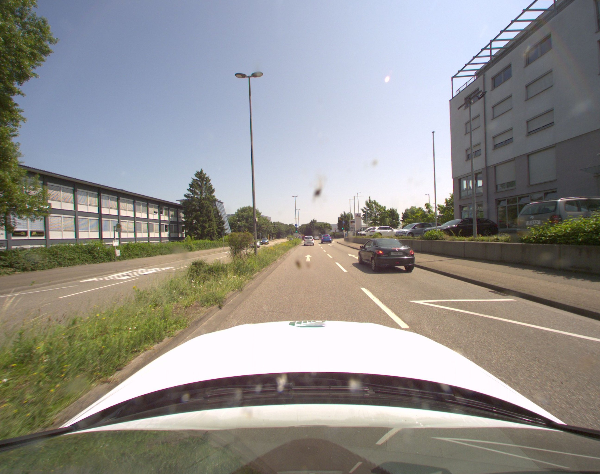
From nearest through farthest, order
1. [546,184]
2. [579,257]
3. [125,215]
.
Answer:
[579,257], [546,184], [125,215]

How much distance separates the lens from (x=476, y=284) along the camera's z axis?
267 inches

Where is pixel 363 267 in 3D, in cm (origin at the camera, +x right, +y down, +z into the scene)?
(284, 148, 1067)

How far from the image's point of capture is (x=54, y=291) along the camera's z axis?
26.4ft

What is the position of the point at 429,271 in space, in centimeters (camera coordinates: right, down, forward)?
(520, 145, 932)

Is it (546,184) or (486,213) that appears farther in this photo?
(486,213)

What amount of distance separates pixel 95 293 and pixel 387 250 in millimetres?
10092

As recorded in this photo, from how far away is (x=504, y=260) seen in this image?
30.3 ft

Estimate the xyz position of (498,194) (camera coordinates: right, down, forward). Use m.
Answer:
(18.97, -4.00, 21.97)

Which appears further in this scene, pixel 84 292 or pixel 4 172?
pixel 4 172

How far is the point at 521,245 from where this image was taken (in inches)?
335

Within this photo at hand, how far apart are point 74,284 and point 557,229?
18565 millimetres

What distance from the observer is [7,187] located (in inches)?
409

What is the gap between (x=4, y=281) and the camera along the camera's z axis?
1010 centimetres

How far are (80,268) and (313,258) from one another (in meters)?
15.0

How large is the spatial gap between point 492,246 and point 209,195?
51.6 metres

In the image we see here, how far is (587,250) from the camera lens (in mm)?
6556

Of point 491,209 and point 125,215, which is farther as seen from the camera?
point 125,215

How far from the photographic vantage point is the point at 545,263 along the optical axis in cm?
766

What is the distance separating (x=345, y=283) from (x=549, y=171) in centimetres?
2202

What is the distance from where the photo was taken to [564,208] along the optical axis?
27.1 feet

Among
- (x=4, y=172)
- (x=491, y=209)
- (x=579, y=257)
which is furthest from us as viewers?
(x=491, y=209)

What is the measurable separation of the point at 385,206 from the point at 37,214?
49.8 metres
